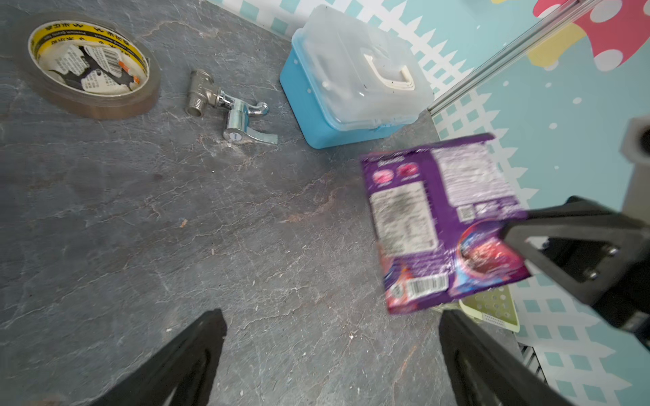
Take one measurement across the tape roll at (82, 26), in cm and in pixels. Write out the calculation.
Actual size: about 9.8 cm
Edges: (71, 112), (99, 19)
Apparent size = sqrt((99 - 71)^2 + (112 - 19)^2) = 97 px
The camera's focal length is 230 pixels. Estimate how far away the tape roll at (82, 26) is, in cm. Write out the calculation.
Distance from the camera = focal length * actual size / apparent size = 230 * 9.8 / 97 = 23.2 cm
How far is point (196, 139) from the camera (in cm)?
27.0
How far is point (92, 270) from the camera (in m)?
0.183
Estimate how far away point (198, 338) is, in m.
0.080
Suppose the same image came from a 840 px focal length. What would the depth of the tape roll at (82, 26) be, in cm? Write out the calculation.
Distance from the camera = focal length * actual size / apparent size = 840 * 9.8 / 97 = 84.9 cm
